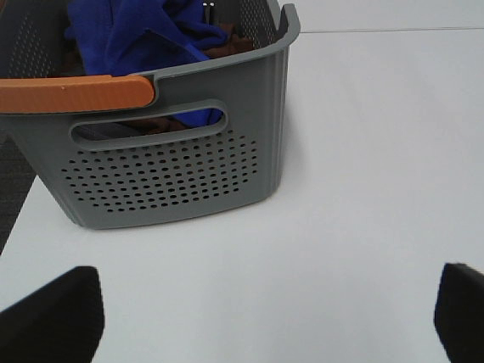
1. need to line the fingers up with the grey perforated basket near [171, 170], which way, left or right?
left
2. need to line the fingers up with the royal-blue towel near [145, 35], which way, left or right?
left
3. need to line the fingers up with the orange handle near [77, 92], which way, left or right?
left
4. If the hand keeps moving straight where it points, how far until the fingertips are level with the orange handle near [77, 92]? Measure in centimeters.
~19.3 cm
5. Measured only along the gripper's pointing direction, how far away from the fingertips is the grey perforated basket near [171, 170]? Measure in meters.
~0.255 m
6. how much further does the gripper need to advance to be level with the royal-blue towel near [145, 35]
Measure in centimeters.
~38.6 cm
